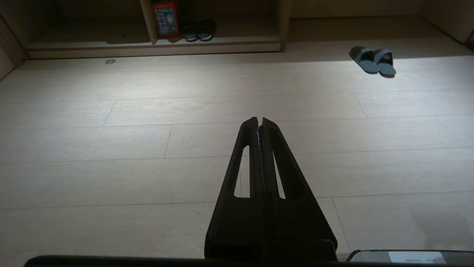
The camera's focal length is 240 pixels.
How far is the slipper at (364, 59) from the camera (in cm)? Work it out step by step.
Real size ≈ 11.4 cm
Edge pixels: (359, 65), (373, 51)
Apparent size = sqrt((373 - 359)^2 + (65 - 51)^2) = 20 px
Depth = focal length * real size / apparent size = 240 * 11.4 / 20 = 136.8 cm
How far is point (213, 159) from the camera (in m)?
0.948
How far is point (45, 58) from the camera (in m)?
1.526
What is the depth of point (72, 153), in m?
0.984
